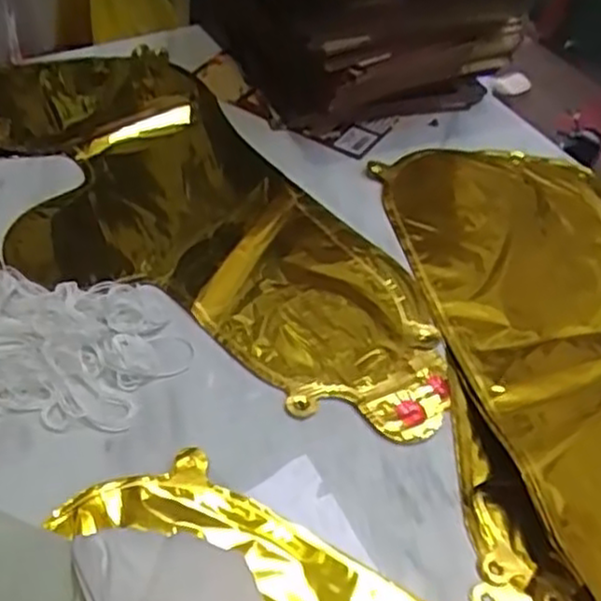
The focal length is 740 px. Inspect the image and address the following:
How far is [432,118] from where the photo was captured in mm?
599

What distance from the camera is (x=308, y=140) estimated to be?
0.559 meters

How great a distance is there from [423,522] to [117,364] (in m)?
0.174

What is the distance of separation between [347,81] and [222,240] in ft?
0.458

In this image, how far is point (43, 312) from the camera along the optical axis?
0.402 m

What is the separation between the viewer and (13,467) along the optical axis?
35.4 cm

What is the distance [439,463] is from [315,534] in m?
0.079

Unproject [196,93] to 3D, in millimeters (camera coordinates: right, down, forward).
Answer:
(-82, -161, 578)

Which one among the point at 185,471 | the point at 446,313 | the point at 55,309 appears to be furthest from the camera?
the point at 446,313

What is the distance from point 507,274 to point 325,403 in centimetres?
16.0

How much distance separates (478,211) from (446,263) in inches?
2.44

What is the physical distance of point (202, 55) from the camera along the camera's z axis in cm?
61.8

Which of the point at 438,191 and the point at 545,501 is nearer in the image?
the point at 545,501

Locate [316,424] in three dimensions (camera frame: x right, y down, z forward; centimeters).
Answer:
(0.8, 6.6, 39.4)

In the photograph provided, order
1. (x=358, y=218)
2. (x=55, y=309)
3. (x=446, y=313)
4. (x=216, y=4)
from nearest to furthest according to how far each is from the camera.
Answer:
(x=55, y=309) < (x=446, y=313) < (x=358, y=218) < (x=216, y=4)

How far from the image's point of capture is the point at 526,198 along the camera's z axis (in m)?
0.545

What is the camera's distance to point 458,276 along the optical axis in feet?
1.572

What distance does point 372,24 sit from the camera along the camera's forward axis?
49.2 centimetres

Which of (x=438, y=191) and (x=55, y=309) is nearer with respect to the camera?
(x=55, y=309)

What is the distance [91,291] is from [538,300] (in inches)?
10.70

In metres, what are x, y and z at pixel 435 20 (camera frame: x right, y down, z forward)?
(0.087, -0.184, 0.511)

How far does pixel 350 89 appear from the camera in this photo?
0.508m

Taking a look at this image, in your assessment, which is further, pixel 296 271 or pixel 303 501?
pixel 296 271
